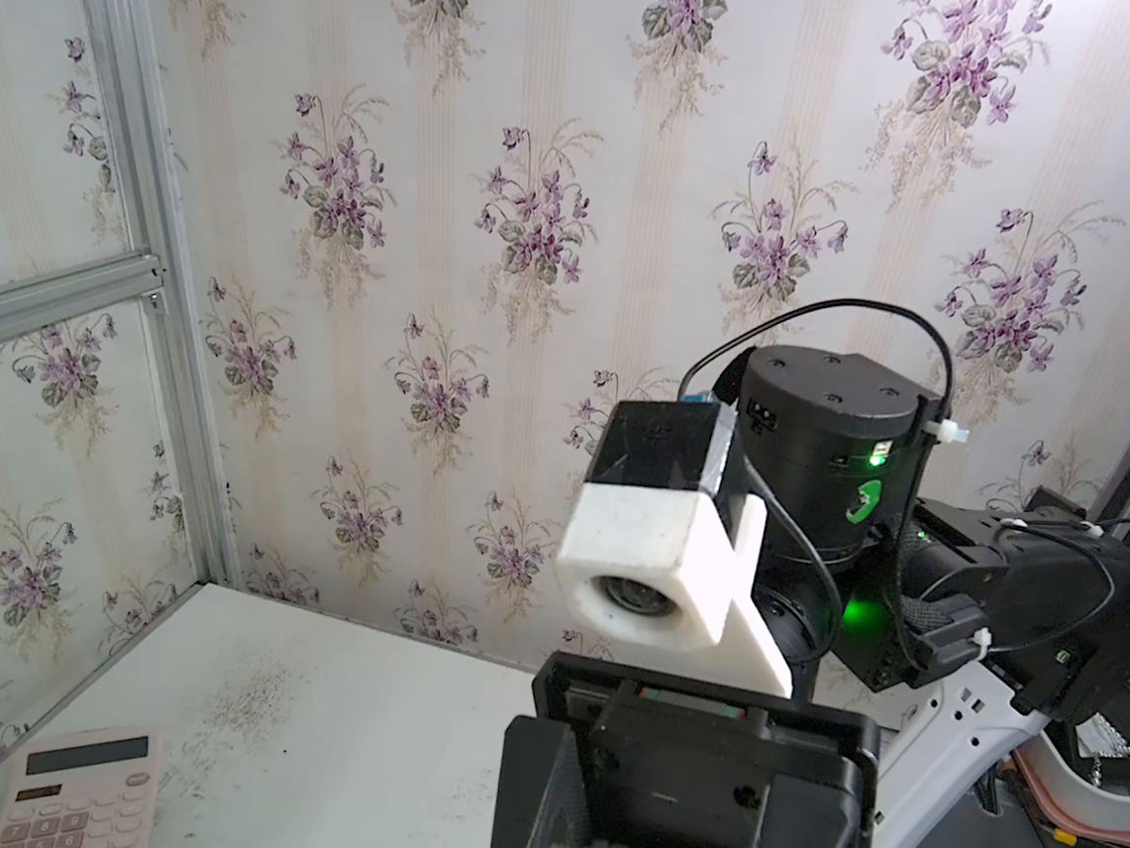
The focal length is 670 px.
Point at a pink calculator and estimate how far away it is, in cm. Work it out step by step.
Location: (77, 811)
Edges: (0, 815), (149, 834)
Size in pixels = √((149 − 0)² + (834 − 815)²) = 150 px
Physical size ≈ 12.8 cm
Distance from the camera = focal length × physical size / size in pixels = 670 × 12.8 / 150 = 57.2 cm
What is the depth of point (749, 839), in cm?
18.0
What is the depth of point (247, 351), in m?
0.79
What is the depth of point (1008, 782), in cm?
79.0
